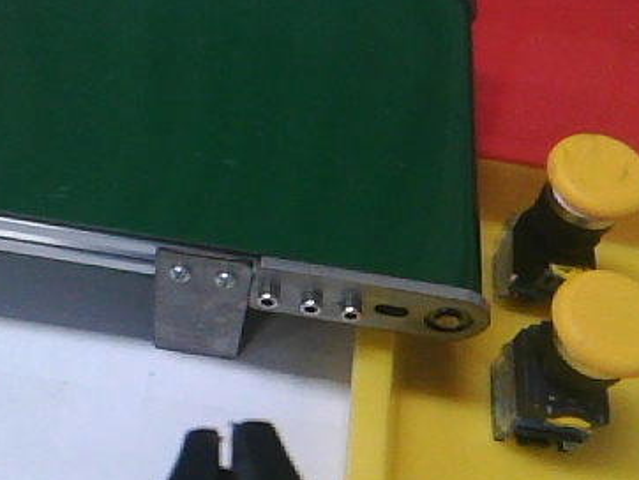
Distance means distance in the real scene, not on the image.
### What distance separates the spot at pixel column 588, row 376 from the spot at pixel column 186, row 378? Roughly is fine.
approx 144 millimeters

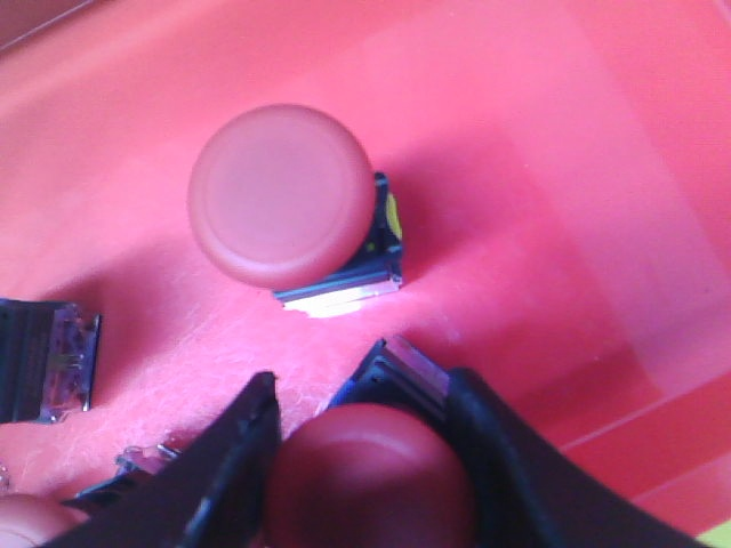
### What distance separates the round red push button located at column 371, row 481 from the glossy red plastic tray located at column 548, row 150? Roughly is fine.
approx 136 millimeters

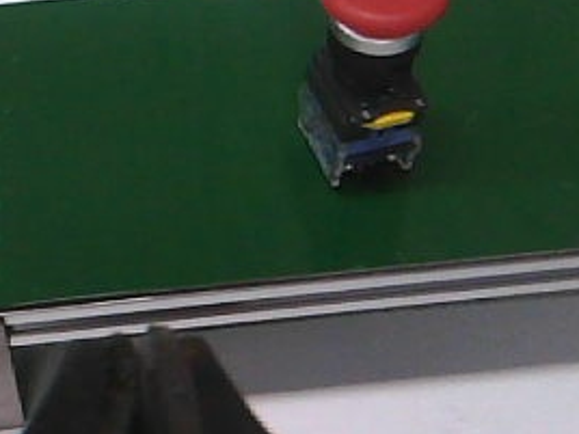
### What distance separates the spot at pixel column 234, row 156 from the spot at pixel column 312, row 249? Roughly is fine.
approx 47 millimeters

